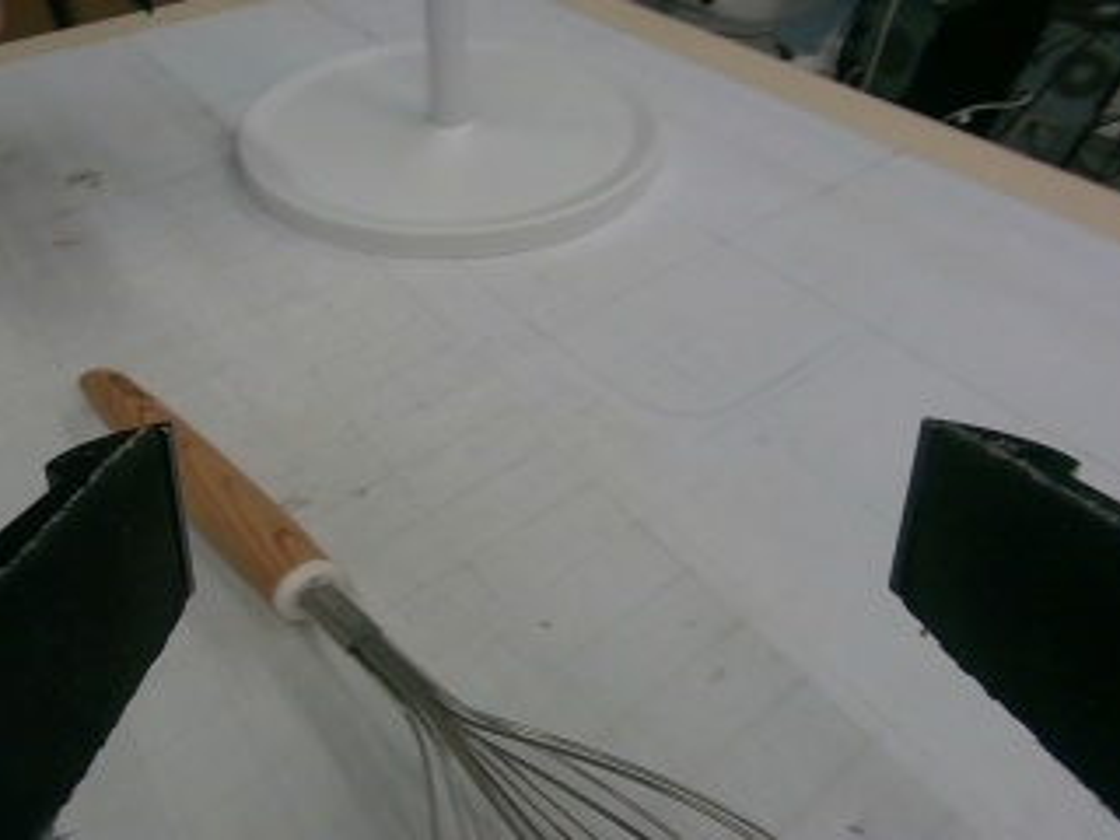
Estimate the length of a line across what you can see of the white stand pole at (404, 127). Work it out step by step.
True size ≈ 20.3 cm
Endpoints: (243, 127), (652, 127)
Size in pixels = 652 − 243 = 409 px
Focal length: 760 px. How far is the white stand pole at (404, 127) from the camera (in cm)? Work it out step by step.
Distance from the camera = focal length × true size / size in pixels = 760 × 20.3 / 409 = 37.7 cm
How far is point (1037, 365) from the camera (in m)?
0.265
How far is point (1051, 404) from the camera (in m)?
0.251
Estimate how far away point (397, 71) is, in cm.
42.3
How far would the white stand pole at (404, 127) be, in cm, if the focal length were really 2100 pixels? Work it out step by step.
Distance from the camera = focal length × true size / size in pixels = 2100 × 20.3 / 409 = 104.2 cm
